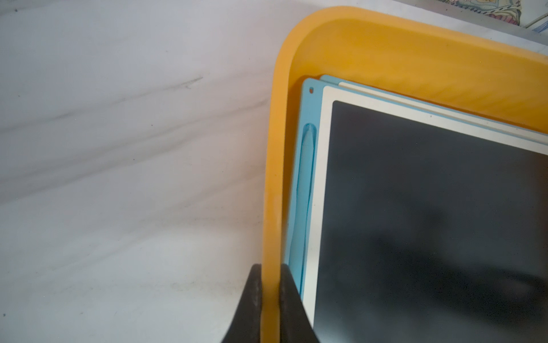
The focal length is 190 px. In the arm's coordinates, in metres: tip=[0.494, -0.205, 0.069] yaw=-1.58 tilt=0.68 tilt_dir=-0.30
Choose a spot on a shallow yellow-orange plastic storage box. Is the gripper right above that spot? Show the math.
Shallow yellow-orange plastic storage box: at (480, 76)
Going straight down, the gripper lands at: (255, 250)
Error right in the picture ≈ 0.160 m
Error up in the picture ≈ 0.120 m
Picture right, in the arm's axes = (cos(yaw), sin(yaw)) = (cos(-1.58), sin(-1.58)) = (-0.009, -1.000)
Picture up, in the arm's axes = (-sin(yaw), cos(yaw)) = (1.000, -0.009)
Move = error right × picture right + error up × picture up = 0.160 × (-0.009, -1.000) + 0.120 × (1.000, -0.009) = (0.119, -0.161) m
New position = tip + move = (0.494, -0.205) + (0.119, -0.161) = (0.613, -0.366) m
Distance to move = √(0.119² + (-0.161)²) = 0.200 m
Lined up (within 0.02 m)? 0.200 ≥ 0.02, so no
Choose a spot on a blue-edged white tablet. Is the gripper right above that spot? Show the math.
Blue-edged white tablet: at (417, 218)
Going straight down, the gripper lands at: (255, 250)
Error right in the picture ≈ 0.104 m
Error up in the picture ≈ 0.023 m
Picture right, in the arm's axes = (cos(yaw), sin(yaw)) = (cos(-1.58), sin(-1.58)) = (-0.009, -1.000)
Picture up, in the arm's axes = (-sin(yaw), cos(yaw)) = (1.000, -0.009)
Move = error right × picture right + error up × picture up = 0.104 × (-0.009, -1.000) + 0.023 × (1.000, -0.009) = (0.022, -0.104) m
New position = tip + move = (0.494, -0.205) + (0.022, -0.104) = (0.516, -0.309) m
Distance to move = √(0.022² + (-0.104)²) = 0.106 m
Lined up (within 0.02 m)? 0.106 ≥ 0.02, so no
